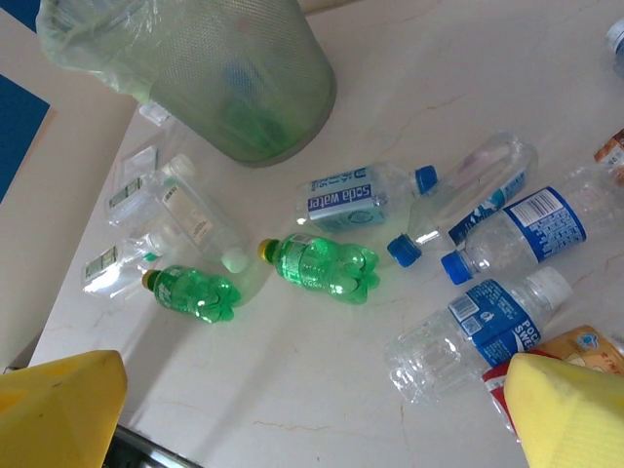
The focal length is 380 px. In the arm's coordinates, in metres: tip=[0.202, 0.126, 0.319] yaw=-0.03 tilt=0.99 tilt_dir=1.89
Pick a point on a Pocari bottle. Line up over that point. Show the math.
Pocari bottle: at (579, 209)
Going straight down, the gripper lands at: (469, 401)
Error right in the picture ≈ 0.113 m
Error up in the picture ≈ 0.140 m
Picture right, in the arm's axes = (cos(yaw), sin(yaw)) = (cos(-0.03), sin(-0.03)) = (1.000, -0.030)
Picture up, in the arm's axes = (-sin(yaw), cos(yaw)) = (0.030, 1.000)
Move = error right · picture right + error up · picture up = 0.113 · (1.000, -0.030) + 0.140 · (0.030, 1.000) = (0.117, 0.137) m
New position = tip + move = (0.202, 0.126) + (0.117, 0.137) = (0.319, 0.263) m
Length of the move = √(0.117² + 0.137²) = 0.180 m
Lined up before the move (within 0.02 m)? 0.180 ≥ 0.02, so no
